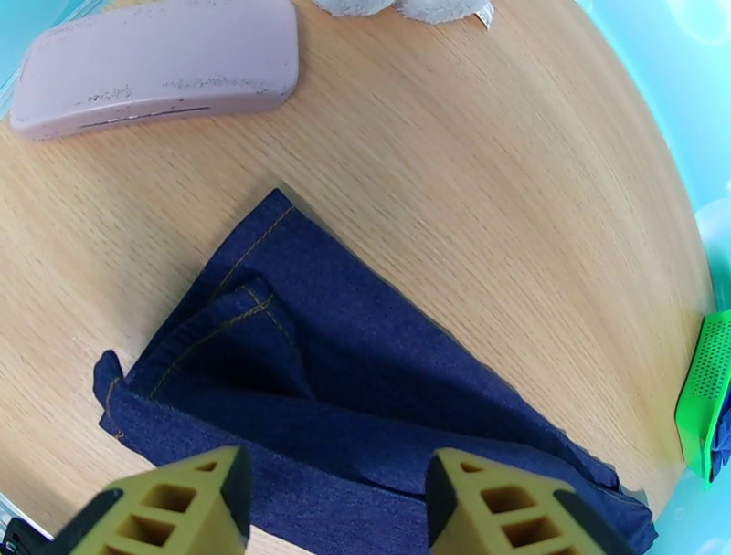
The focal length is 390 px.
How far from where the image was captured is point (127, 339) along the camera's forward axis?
17.4 centimetres

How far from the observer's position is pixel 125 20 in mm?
136

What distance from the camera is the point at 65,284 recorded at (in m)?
0.162

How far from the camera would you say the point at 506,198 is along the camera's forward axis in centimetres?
24.0

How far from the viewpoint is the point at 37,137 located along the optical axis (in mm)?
140

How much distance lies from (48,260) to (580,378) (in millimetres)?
395

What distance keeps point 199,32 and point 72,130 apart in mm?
82

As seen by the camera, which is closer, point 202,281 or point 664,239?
point 202,281

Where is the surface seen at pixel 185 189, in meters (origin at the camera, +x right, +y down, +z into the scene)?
(-0.081, -0.047, 0.180)

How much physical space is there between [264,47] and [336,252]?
0.377 feet

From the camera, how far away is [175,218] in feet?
0.589

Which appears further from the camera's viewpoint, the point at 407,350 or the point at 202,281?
the point at 407,350

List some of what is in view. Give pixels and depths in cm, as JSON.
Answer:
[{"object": "mauve flat case", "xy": [155, 63], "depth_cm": 14.4}, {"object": "hem", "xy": [301, 366], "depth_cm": 20.0}]

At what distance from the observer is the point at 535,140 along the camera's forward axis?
0.249 metres

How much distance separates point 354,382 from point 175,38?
207 mm

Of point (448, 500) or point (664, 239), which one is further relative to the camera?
point (664, 239)

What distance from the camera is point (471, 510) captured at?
6.0 centimetres

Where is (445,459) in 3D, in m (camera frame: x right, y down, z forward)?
(0.024, 0.041, 0.080)
